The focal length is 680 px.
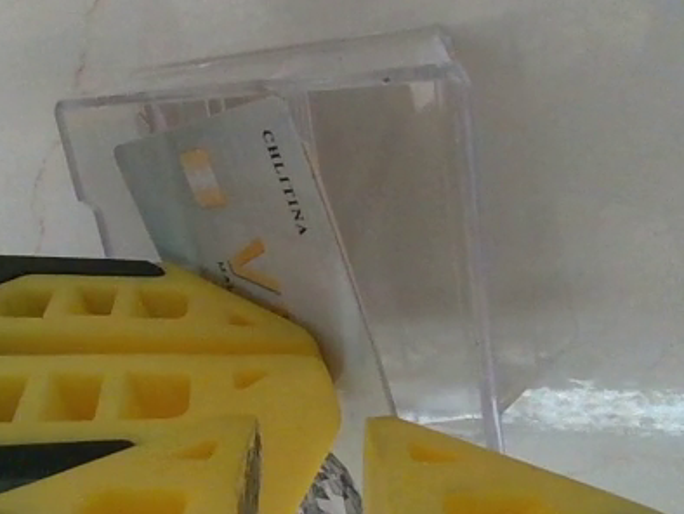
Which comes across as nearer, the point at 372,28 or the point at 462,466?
the point at 462,466

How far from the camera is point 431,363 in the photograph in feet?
0.60

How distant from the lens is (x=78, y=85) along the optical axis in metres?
0.20

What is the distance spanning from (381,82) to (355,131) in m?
0.02

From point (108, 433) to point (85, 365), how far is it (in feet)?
0.05

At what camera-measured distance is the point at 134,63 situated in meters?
0.19

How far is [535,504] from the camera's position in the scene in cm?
7.3

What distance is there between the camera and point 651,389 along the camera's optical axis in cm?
16.2

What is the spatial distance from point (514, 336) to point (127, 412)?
0.342ft

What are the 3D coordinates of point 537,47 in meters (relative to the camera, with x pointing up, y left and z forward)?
(0.044, -0.041, 0.144)

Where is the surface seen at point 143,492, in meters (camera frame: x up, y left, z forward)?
(-0.024, 0.021, 0.072)

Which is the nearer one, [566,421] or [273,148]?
[273,148]

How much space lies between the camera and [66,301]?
0.387 feet

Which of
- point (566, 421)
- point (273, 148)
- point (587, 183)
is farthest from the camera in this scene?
point (566, 421)

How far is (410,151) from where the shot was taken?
6.42 inches

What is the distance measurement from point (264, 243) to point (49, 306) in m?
0.04

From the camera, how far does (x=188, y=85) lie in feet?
0.59
